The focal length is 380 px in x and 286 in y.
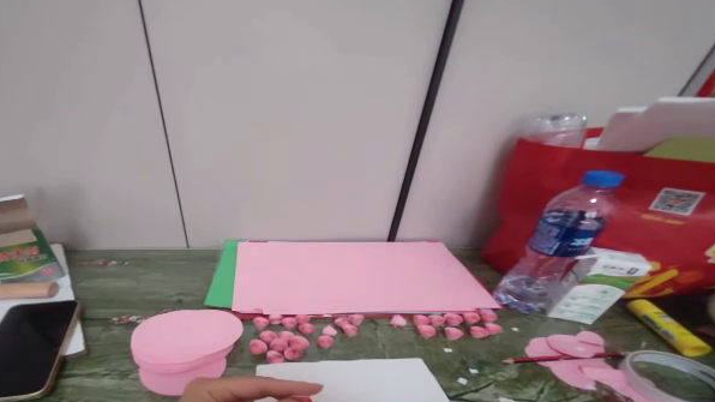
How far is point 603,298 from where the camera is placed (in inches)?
19.26

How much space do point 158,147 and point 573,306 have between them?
1.953 feet

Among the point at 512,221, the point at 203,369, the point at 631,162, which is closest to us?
the point at 203,369

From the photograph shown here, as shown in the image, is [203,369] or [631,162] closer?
[203,369]

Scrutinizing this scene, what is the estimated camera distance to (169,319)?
36.6 centimetres

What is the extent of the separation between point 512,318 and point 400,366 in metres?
0.20

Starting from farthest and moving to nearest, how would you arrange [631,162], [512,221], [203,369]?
[512,221]
[631,162]
[203,369]

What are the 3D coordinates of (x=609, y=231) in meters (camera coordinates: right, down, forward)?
(0.294, 0.056, 0.529)

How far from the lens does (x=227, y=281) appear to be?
0.48 m

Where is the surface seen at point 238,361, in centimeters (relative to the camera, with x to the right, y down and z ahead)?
(-12.3, 22.5, 35.6)

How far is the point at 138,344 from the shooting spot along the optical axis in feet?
1.08

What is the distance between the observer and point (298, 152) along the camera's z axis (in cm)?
56.8

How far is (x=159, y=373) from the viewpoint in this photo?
306 millimetres

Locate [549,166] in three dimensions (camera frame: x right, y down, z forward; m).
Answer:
(0.232, -0.048, 0.566)

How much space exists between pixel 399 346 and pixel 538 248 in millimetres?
212

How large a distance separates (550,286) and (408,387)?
27.3 centimetres

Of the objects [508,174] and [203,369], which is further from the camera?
[508,174]

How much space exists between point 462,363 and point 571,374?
10.8 centimetres

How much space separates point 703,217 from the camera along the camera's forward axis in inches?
19.56

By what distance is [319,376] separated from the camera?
0.35 metres

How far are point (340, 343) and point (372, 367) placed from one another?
0.171 ft

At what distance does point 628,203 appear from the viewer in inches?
20.79
